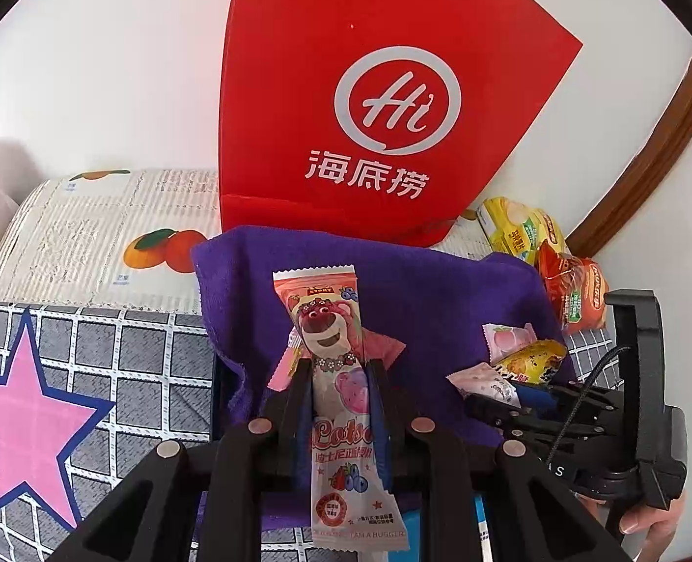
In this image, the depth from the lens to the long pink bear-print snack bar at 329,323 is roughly 11.6 cm.
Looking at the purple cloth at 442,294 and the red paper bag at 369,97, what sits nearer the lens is the red paper bag.
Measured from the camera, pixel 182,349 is 19.1 cm away.
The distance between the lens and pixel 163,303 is 20.7 cm.
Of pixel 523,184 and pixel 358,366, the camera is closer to pixel 358,366.
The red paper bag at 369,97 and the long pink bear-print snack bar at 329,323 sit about 14.2 cm from each other.
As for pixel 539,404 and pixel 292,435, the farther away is pixel 539,404.
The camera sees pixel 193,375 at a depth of 18.5 cm.
